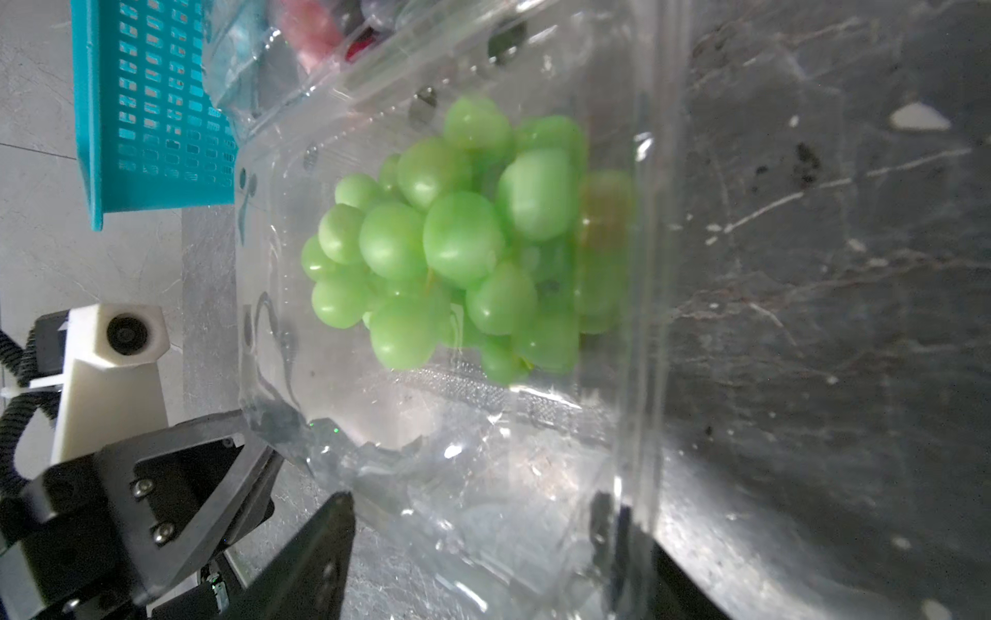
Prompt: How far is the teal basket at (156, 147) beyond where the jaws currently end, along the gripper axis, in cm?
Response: Approximately 22.9 cm

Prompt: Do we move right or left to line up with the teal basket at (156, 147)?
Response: Left

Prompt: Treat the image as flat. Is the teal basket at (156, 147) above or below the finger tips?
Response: Above

